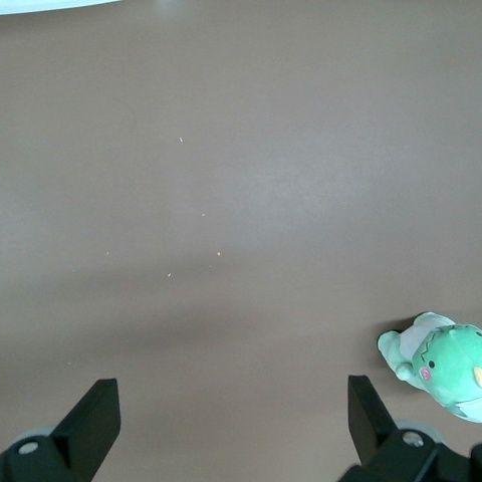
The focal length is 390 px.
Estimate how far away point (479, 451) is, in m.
0.098
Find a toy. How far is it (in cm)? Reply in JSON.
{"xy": [450, 360], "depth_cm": 44.0}
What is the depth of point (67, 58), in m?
0.555
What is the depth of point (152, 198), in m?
0.576
